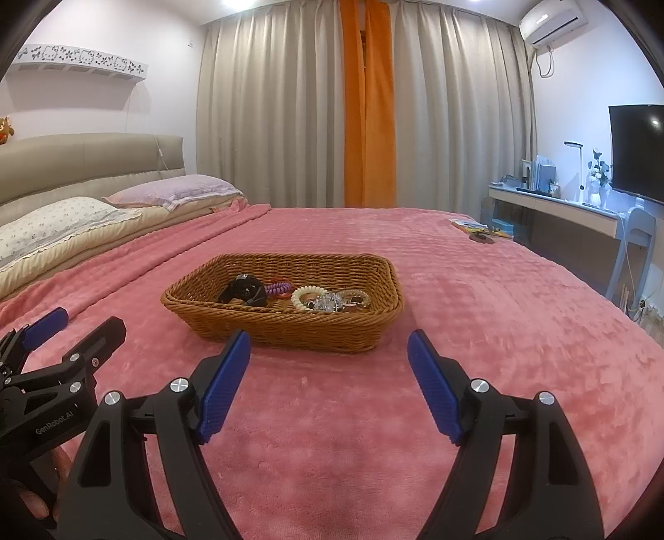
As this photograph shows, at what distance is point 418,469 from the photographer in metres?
0.133

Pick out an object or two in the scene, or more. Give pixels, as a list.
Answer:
- purple coiled band (277,288)
- pale ring-shaped bracelet (353,297)

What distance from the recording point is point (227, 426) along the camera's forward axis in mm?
173

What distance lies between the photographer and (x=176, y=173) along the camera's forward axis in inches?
59.79

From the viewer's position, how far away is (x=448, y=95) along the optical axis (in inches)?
64.20

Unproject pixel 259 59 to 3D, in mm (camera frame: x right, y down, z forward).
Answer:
(-629, -1868, 1636)

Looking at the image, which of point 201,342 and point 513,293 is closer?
point 201,342

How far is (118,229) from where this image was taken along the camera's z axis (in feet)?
1.964

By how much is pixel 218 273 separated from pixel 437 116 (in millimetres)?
2121

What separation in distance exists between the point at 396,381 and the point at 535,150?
8.306 feet

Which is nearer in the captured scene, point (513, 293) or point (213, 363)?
point (213, 363)

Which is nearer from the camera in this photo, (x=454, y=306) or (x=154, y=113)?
(x=454, y=306)

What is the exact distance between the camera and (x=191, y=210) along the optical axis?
3.284 ft

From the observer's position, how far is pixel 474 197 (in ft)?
6.160

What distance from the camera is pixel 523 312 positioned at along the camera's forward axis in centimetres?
32.0

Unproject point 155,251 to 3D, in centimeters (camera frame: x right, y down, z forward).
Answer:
(-51.9, -5.6, 62.8)

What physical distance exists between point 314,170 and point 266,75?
39.97 inches

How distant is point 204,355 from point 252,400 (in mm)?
96
